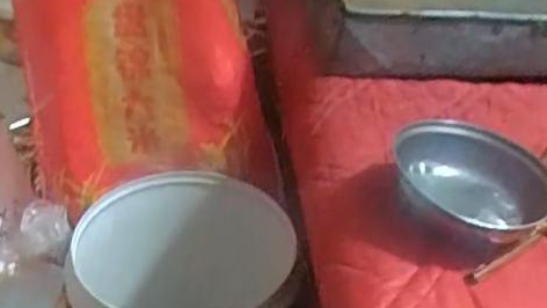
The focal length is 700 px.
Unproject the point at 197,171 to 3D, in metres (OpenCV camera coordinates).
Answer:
(-0.106, 0.025, 0.973)

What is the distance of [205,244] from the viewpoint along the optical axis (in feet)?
3.39

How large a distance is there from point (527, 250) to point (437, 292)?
0.10m

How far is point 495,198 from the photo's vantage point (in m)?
0.64

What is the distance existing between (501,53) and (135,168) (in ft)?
1.66

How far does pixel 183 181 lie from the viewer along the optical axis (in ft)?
3.22

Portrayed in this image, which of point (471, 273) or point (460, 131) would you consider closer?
point (471, 273)

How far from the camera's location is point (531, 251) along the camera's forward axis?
0.58 metres

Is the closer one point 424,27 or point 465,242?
point 465,242

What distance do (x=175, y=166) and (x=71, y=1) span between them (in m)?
0.26

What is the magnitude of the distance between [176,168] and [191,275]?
0.18m

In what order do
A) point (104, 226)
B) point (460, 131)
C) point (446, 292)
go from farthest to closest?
point (104, 226)
point (460, 131)
point (446, 292)

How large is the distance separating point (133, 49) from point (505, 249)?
547 mm

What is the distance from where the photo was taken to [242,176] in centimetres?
100.2

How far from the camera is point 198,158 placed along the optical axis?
982mm

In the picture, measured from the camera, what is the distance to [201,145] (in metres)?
0.98

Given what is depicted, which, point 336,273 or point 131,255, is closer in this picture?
point 336,273

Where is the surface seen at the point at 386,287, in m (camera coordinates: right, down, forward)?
(0.088, 0.104, 0.541)

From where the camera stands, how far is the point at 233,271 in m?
1.05

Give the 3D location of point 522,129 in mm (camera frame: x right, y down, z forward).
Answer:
(264, -26, 742)

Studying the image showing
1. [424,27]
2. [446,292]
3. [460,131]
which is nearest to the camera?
[446,292]

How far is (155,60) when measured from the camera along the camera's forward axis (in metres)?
0.94

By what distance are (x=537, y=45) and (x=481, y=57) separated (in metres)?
0.06
